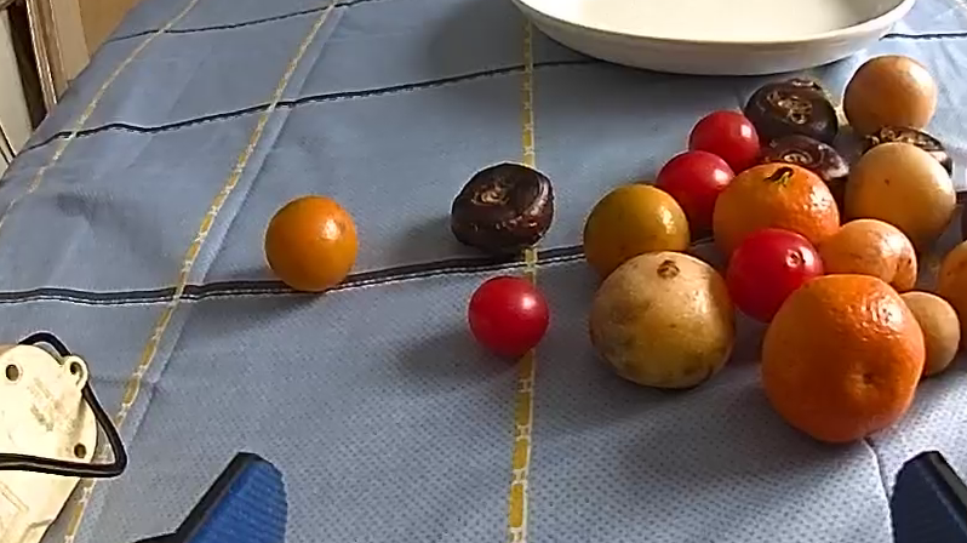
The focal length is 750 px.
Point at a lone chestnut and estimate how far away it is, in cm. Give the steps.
Pixel: (502, 209)
Edge pixels: (450, 210), (554, 210)
Size in the image = 554 - 450 = 104 px
Physical size ~ 4.1 cm
Depth = focal length * physical size / size in the image = 750 * 4.1 / 104 = 29.6 cm
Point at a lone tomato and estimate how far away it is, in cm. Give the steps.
Pixel: (508, 314)
Edge pixels: (483, 348), (533, 282)
Size in the image = sqrt((533 - 483)**2 + (348 - 282)**2) = 83 px
Physical size ~ 2.7 cm
Depth = focal length * physical size / size in the image = 750 * 2.7 / 83 = 24.4 cm
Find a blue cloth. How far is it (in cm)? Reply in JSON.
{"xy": [356, 499], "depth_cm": 20.4}
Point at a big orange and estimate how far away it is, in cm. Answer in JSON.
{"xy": [844, 356], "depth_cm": 18.6}
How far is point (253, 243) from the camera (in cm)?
31.5
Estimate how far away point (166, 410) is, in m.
0.24
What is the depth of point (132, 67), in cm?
48.4
